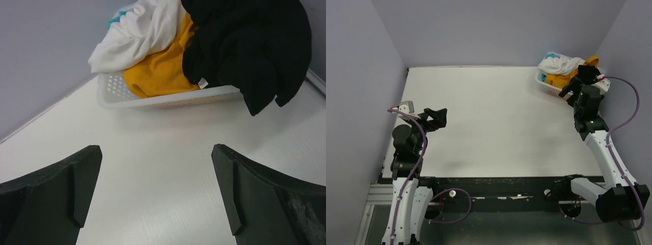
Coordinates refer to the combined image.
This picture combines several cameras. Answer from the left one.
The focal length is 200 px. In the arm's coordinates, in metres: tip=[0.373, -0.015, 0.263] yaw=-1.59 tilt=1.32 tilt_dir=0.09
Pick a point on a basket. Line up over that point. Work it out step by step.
Basket: at (153, 100)
Spot straight below the gripper: (213, 187)
Error right in the image ≈ -0.068 m
Error up in the image ≈ 0.133 m
Image right, in the arm's axes = (cos(yaw), sin(yaw)) = (cos(-1.59), sin(-1.59)) = (-0.019, -1.000)
Image up, in the arm's axes = (-sin(yaw), cos(yaw)) = (1.000, -0.019)
Move = error right × image right + error up × image up = -0.068 × (-0.019, -1.000) + 0.133 × (1.000, -0.019) = (0.134, 0.065) m
Goal = tip + move = (0.373, -0.015) + (0.134, 0.065) = (0.507, 0.050) m
Distance to move = √(0.134² + 0.065²) = 0.149 m
Already lined up (within 0.02 m)? 0.149 ≥ 0.02, so no
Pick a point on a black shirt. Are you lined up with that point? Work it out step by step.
Black shirt: at (249, 46)
Spot straight below the gripper: (213, 187)
Error right in the image ≈ 0.088 m
Error up in the image ≈ 0.143 m
Image right, in the arm's axes = (cos(yaw), sin(yaw)) = (cos(-1.59), sin(-1.59)) = (-0.019, -1.000)
Image up, in the arm's axes = (-sin(yaw), cos(yaw)) = (1.000, -0.019)
Move = error right × image right + error up × image up = 0.088 × (-0.019, -1.000) + 0.143 × (1.000, -0.019) = (0.141, -0.091) m
Goal = tip + move = (0.373, -0.015) + (0.141, -0.091) = (0.514, -0.106) m
Distance to move = √(0.141² + (-0.091)²) = 0.168 m
Lined up (within 0.02 m)? 0.168 ≥ 0.02, so no
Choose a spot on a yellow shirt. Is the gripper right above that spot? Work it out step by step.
Yellow shirt: at (158, 71)
Spot straight below the gripper: (213, 187)
Error right in the image ≈ -0.059 m
Error up in the image ≈ 0.190 m
Image right, in the arm's axes = (cos(yaw), sin(yaw)) = (cos(-1.59), sin(-1.59)) = (-0.019, -1.000)
Image up, in the arm's axes = (-sin(yaw), cos(yaw)) = (1.000, -0.019)
Move = error right × image right + error up × image up = -0.059 × (-0.019, -1.000) + 0.190 × (1.000, -0.019) = (0.191, 0.055) m
Goal = tip + move = (0.373, -0.015) + (0.191, 0.055) = (0.564, 0.040) m
Distance to move = √(0.191² + 0.055²) = 0.199 m
Lined up (within 0.02 m)? 0.199 ≥ 0.02, so no
